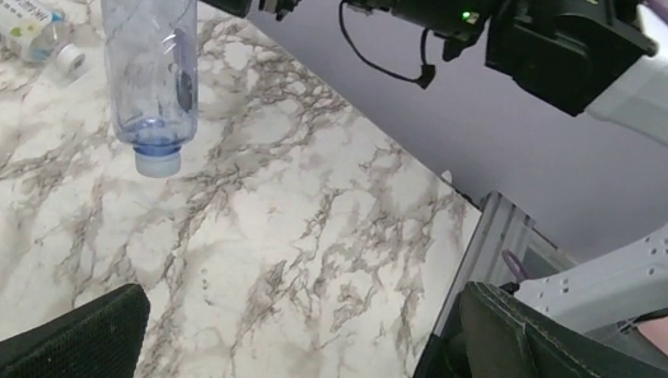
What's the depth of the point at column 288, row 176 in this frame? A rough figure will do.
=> Approximately 725 mm.
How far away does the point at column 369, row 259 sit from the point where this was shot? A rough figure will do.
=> Approximately 716 mm.
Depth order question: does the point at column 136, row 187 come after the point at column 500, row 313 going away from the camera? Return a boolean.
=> True
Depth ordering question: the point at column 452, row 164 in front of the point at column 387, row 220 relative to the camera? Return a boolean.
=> False
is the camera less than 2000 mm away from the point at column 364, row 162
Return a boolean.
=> True
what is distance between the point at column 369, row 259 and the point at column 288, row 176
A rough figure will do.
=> Approximately 151 mm.
